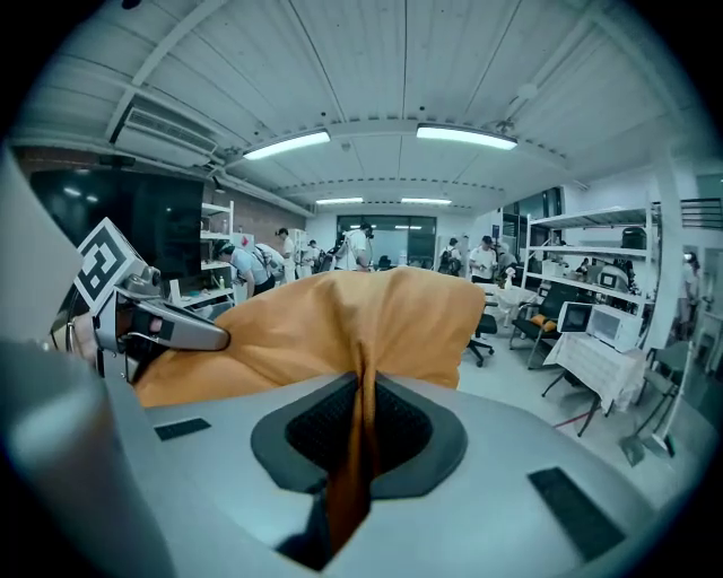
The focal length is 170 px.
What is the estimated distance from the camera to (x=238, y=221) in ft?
9.47

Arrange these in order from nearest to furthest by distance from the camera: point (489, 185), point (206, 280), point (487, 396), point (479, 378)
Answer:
point (487, 396) → point (479, 378) → point (206, 280) → point (489, 185)

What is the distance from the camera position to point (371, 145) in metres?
2.18

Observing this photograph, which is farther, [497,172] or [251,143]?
[497,172]

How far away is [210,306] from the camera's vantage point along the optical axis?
1.92 meters

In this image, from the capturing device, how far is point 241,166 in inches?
94.16

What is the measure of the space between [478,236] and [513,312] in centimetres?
353.6

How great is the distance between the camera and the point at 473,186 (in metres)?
3.18

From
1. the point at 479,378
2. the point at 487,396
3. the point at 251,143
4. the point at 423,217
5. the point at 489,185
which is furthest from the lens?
the point at 423,217

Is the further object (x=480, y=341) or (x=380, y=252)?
(x=380, y=252)

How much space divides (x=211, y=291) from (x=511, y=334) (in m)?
4.62

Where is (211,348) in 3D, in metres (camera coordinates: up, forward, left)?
(-0.061, 0.136, 0.154)

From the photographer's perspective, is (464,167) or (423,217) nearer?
(464,167)

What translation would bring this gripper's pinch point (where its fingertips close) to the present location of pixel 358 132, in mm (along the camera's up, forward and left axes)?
(1954, 1545, 40)

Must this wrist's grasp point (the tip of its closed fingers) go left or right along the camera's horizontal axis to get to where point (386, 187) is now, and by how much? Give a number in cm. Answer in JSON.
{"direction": "right", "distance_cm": 55.1}

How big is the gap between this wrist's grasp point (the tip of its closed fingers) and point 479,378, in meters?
1.90

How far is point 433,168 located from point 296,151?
2499mm

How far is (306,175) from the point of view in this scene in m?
3.20

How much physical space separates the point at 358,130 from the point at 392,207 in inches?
134.77

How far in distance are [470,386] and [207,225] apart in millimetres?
4137

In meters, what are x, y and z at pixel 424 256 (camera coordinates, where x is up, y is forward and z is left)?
(0.977, 5.016, -1.885)

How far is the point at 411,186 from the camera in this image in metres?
3.40

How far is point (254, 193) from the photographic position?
2.95 meters

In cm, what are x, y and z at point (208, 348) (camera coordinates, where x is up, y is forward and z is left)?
(-6.0, 13.3, 15.5)

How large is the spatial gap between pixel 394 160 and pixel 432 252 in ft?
9.92

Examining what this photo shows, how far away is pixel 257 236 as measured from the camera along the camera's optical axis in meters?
3.49

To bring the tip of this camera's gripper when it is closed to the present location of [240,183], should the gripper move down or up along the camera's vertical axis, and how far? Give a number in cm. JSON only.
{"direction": "up", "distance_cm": 193.5}
